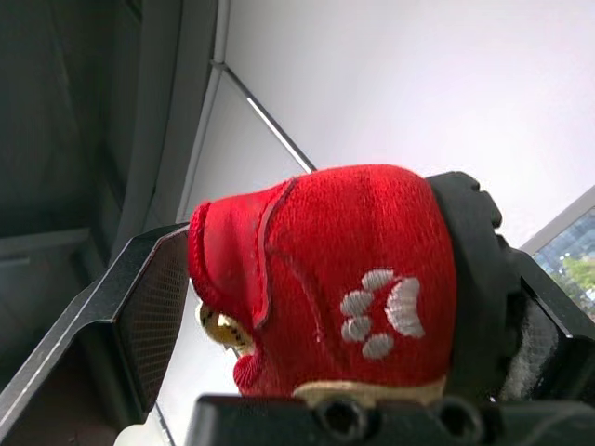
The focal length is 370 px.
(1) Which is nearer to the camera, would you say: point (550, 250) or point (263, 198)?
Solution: point (263, 198)
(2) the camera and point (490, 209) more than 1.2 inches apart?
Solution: yes
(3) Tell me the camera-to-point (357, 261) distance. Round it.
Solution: 3 inches
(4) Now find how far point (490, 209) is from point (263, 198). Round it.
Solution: 2 inches
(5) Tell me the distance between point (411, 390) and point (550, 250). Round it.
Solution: 34 inches
